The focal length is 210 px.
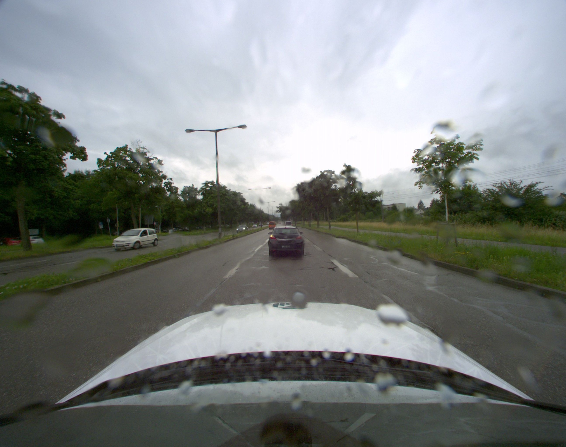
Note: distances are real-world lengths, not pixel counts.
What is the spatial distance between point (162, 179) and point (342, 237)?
943 inches

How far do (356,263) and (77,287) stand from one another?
8.21m

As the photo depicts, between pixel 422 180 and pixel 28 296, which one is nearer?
pixel 28 296

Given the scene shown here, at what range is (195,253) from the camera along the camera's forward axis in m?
11.4

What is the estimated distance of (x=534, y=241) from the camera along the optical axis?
10.3m

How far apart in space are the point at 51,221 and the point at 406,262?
159 feet

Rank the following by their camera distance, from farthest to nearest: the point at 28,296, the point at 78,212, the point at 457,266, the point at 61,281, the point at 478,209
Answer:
the point at 78,212
the point at 478,209
the point at 457,266
the point at 61,281
the point at 28,296

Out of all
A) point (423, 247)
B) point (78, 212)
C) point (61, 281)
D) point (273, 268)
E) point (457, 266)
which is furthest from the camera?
point (78, 212)

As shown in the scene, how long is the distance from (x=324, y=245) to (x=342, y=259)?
5.71 meters

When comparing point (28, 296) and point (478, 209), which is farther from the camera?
point (478, 209)

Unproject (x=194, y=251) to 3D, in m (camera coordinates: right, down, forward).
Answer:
(-5.23, 1.62, 11.97)

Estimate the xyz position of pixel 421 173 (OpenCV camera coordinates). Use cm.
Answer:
(597, -214, 936)

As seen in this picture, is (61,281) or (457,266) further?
(457,266)

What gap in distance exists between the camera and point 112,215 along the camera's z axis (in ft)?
148

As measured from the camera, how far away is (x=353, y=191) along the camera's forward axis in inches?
800

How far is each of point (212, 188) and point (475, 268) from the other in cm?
6233

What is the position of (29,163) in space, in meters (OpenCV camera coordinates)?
(-17.79, -3.98, 14.62)

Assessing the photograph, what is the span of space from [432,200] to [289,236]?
29510 mm

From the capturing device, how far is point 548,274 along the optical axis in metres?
4.93

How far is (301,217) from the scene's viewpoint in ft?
258

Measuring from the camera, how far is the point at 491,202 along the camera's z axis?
70.9 feet

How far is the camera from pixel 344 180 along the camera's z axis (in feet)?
66.3

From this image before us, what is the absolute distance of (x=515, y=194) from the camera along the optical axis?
20.8 meters
